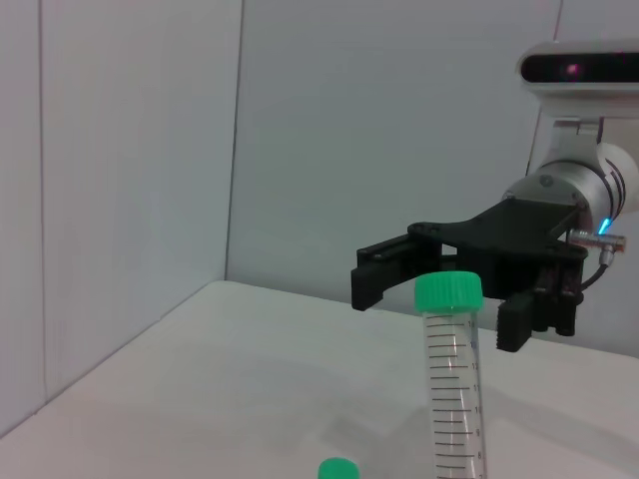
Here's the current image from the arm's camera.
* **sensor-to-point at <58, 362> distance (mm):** 534
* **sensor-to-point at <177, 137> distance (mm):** 663
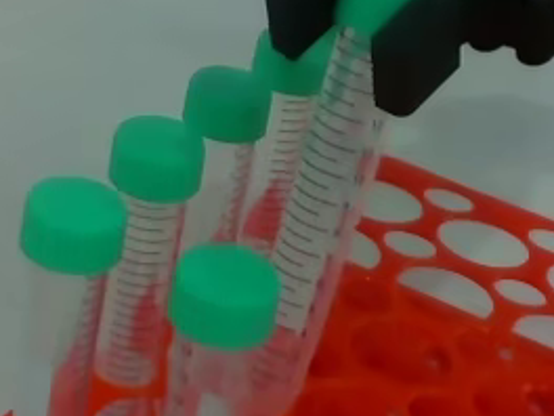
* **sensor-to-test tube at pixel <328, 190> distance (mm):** 313
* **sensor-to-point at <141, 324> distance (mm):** 301
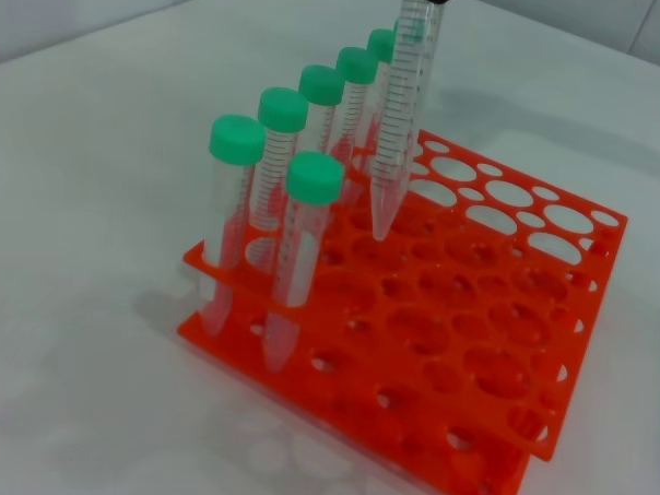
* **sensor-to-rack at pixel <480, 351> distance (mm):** 284
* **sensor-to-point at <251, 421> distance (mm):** 287
